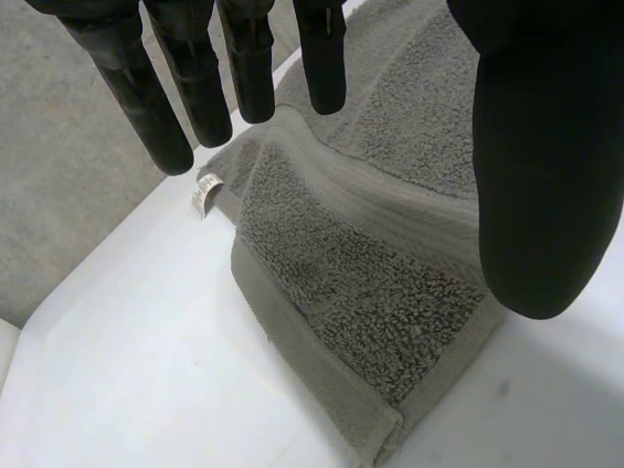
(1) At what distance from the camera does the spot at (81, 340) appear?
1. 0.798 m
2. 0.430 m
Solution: 2.
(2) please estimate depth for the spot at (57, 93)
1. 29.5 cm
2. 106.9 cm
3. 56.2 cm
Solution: 3.
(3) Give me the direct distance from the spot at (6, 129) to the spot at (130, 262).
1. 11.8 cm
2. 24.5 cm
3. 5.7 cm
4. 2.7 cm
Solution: 2.
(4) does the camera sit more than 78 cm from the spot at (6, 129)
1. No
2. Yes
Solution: 1.
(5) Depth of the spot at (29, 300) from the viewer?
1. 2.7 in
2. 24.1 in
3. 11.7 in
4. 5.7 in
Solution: 2.
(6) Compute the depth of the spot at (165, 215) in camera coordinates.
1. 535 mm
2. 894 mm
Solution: 1.
